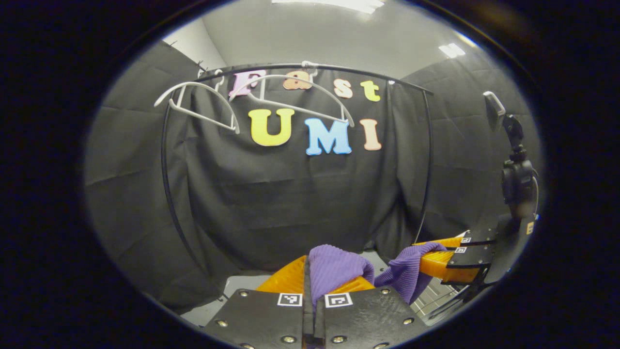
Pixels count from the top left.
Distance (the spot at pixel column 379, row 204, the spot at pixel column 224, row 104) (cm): 151.2
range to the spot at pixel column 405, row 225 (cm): 117.8
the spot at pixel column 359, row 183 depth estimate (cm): 110.0
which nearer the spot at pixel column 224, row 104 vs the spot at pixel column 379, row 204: spot at pixel column 224, row 104
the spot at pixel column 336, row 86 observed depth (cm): 95.6
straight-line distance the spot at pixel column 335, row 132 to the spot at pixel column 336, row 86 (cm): 41.2
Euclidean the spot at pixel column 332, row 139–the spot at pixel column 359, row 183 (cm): 41.3
